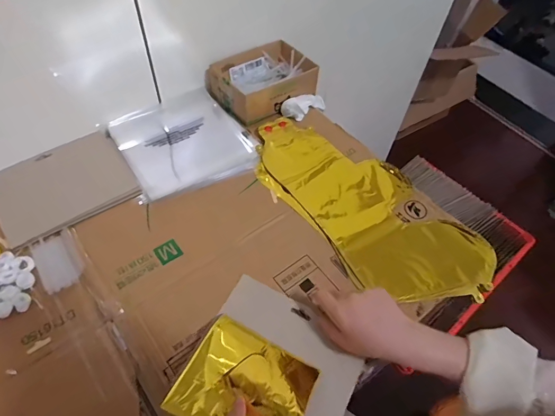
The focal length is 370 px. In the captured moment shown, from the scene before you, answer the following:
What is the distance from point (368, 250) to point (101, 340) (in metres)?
0.382

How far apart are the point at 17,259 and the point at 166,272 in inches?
8.04

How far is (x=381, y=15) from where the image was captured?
1229 mm

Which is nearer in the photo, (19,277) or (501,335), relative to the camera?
(501,335)

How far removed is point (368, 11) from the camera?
1242 mm

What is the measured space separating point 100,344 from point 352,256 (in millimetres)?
359

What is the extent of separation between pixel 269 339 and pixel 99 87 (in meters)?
0.545

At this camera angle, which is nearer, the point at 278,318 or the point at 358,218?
the point at 278,318

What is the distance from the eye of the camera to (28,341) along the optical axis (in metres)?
0.452

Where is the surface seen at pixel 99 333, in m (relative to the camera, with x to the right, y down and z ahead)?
(-0.225, 0.159, 0.463)

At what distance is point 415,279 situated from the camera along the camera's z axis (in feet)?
1.754

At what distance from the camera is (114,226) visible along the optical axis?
55.1 cm

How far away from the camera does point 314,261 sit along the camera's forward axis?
54.3 cm

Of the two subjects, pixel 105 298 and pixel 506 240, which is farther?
pixel 506 240

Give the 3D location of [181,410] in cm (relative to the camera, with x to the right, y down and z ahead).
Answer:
(-9.9, 21.1, 37.9)

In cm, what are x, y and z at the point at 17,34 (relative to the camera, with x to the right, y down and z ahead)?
(-39.8, -26.5, 56.0)

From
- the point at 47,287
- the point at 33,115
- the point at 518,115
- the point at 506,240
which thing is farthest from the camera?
the point at 518,115

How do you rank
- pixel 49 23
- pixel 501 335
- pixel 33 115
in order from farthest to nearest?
pixel 33 115 > pixel 49 23 > pixel 501 335

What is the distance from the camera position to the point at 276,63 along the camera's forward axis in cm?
79.2

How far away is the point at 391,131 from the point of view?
4.926 feet

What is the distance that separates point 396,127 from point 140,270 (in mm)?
1259

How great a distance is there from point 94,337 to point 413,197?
1.716ft

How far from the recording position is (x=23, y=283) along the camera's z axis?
0.487 meters
